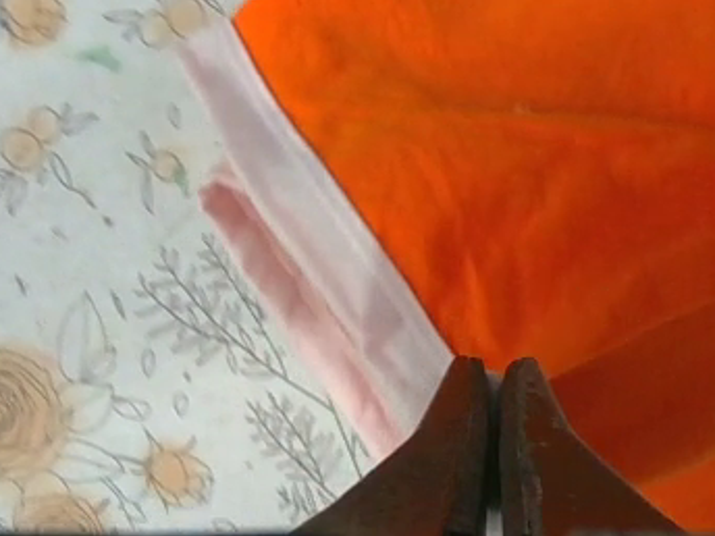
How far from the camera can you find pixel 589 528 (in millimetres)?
77

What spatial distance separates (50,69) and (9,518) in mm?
132

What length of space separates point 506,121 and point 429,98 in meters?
0.022

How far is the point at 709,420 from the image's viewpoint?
0.168 meters

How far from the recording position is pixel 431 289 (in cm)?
23.9

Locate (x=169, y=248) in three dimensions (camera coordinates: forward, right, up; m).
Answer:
(0.273, -0.053, 0.006)

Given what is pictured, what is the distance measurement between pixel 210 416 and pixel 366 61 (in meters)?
0.113

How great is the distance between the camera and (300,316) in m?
0.260

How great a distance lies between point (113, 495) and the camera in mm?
279

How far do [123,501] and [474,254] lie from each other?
0.129 m

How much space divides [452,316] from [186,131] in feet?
0.315

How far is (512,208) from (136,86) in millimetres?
115

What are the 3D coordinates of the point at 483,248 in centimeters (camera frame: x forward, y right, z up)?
(23.9, 3.4, 0.5)

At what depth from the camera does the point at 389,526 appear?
0.080 meters

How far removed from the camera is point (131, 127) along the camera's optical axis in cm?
27.2

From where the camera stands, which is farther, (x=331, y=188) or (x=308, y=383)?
(x=308, y=383)

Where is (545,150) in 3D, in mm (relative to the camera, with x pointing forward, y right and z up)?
(238, 51, 32)

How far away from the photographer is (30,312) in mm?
279

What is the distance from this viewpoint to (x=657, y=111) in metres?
0.235
